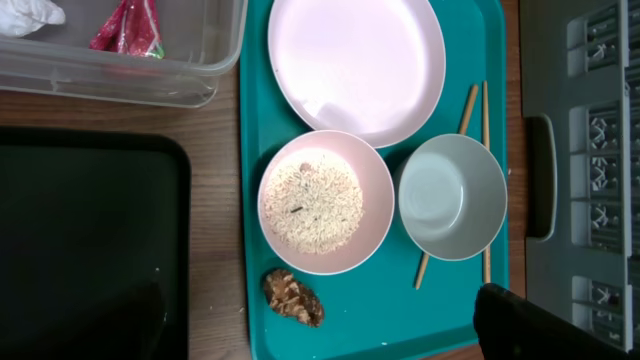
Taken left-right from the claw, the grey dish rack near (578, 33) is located 280 mm to the right.
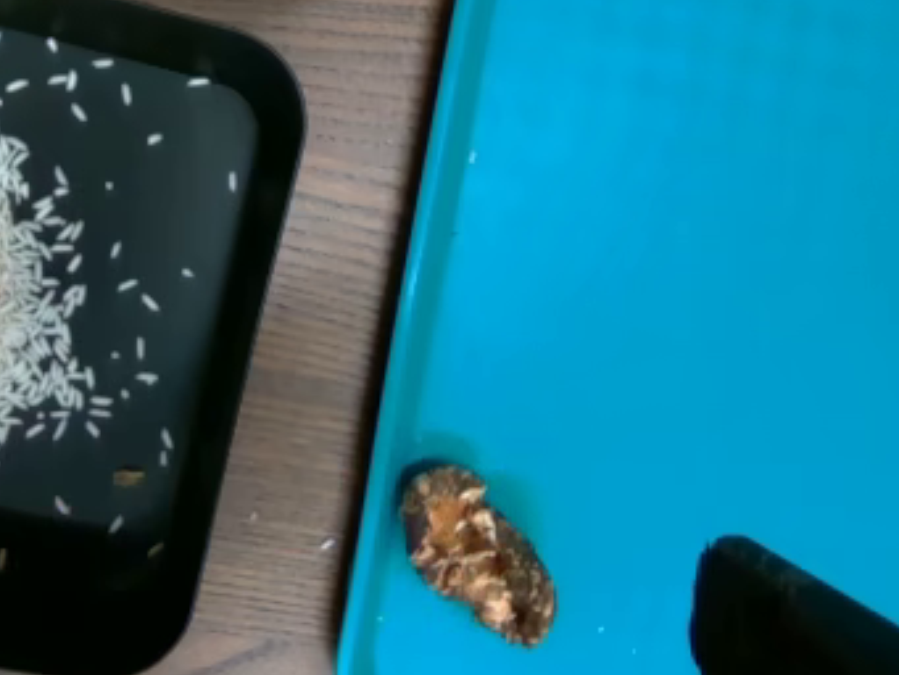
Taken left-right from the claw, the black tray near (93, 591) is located 78 mm to the left.
